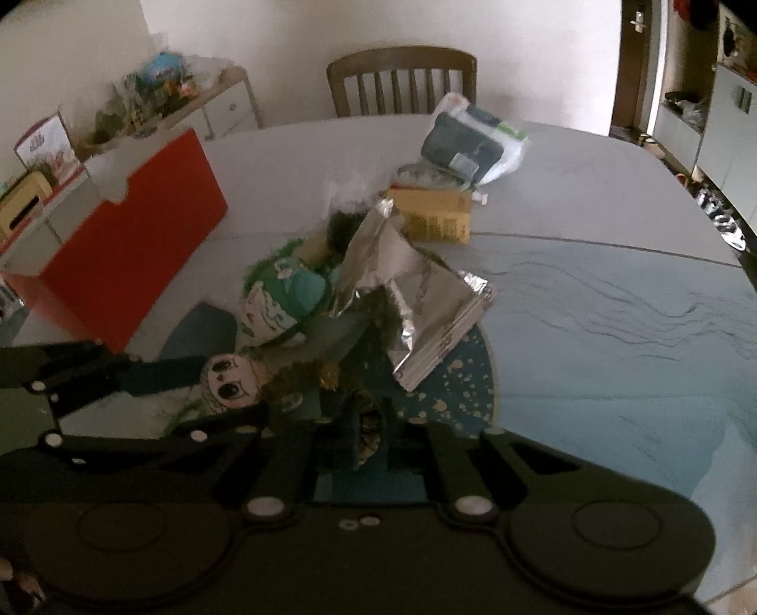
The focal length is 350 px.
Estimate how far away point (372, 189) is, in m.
0.303
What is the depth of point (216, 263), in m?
0.298
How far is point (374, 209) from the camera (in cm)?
22.6
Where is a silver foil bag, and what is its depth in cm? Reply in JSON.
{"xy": [424, 306], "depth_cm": 20.0}
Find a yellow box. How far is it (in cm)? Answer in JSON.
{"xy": [435, 214], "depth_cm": 24.9}
